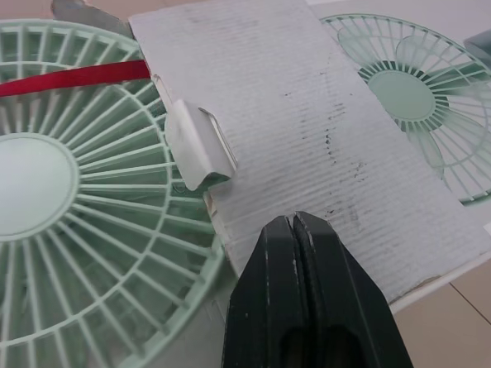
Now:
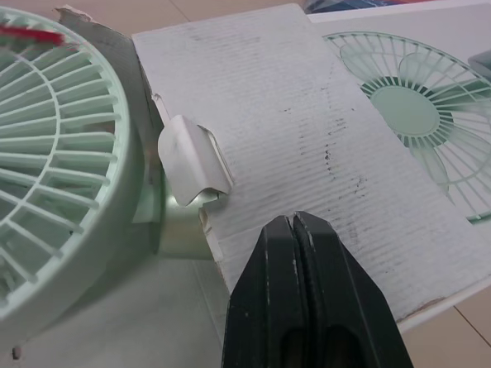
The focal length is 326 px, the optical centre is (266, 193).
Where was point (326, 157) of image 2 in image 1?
[327, 141]
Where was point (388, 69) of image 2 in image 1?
[386, 53]
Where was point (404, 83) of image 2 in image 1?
[401, 68]
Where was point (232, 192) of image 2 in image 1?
[236, 175]
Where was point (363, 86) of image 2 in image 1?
[360, 71]
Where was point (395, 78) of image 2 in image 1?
[392, 63]
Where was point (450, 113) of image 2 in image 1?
[445, 97]
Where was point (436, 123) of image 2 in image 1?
[432, 108]
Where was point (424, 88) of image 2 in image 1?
[420, 72]
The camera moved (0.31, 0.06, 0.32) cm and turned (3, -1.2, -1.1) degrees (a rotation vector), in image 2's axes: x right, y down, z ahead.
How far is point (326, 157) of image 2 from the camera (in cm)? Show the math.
Same point in image 1: (327, 141)
Lens distortion: small
Corrected for the turn = (327, 141) rotated by (-3, 1.2, 1.1) degrees = (334, 159)
Disparity in x = 334 − 326 = 8 px, too small to triangulate
Estimated depth ≈ 12.0 cm
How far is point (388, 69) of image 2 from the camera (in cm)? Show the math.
Same point in image 1: (386, 53)
Lens distortion: small
Corrected for the turn = (386, 53) rotated by (-3, 1.2, 1.1) degrees = (394, 74)
Disparity in x = 394 − 388 = 6 px, too small to triangulate
Estimated depth ≈ 15.8 cm
